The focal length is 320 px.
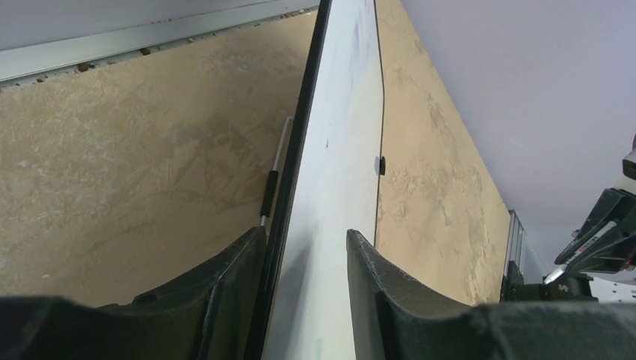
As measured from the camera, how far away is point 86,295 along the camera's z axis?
0.222m

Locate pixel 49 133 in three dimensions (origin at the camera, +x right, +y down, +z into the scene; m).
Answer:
(-0.194, -0.034, 0.234)

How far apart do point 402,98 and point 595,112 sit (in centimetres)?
47.1

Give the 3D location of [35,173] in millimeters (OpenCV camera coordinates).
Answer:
(-194, -5, 222)

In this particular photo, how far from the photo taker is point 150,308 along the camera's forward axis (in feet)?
0.206

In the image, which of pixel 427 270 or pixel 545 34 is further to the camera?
pixel 545 34

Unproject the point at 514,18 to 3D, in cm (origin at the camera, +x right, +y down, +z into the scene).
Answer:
(44.5, -36.5, 71.7)

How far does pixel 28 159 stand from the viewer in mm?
222

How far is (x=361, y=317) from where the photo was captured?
0.100m

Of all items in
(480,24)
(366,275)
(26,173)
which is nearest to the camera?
(366,275)

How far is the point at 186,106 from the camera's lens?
0.316m

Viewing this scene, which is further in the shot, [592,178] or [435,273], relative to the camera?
[592,178]

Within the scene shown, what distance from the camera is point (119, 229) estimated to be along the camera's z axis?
0.246 meters

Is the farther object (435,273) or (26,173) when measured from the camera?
(435,273)

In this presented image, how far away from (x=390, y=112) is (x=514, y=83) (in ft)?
1.340

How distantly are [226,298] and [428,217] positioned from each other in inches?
21.58

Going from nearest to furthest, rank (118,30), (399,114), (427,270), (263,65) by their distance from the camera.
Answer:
(118,30), (263,65), (427,270), (399,114)

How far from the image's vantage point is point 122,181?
10.14 inches

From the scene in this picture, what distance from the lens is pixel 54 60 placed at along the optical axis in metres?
0.261

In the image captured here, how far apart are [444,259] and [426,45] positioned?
0.562 metres

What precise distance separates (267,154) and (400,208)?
26.3cm

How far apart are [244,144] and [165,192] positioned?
101mm

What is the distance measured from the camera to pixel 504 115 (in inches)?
32.49
